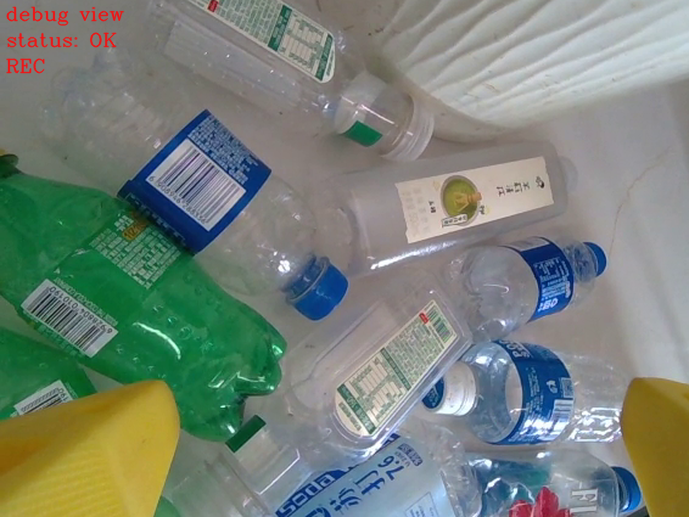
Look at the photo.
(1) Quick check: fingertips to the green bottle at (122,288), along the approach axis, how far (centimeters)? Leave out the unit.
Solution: 8.1
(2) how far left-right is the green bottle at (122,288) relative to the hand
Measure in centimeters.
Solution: left: 10.3
